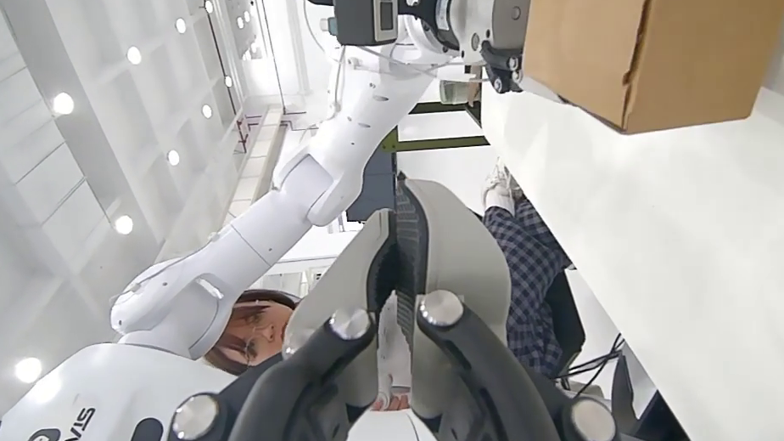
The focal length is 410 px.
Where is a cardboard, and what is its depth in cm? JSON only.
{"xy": [652, 27], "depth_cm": 15.9}
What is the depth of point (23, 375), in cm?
319.9
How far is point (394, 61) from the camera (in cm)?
40.6
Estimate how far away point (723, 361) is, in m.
0.260
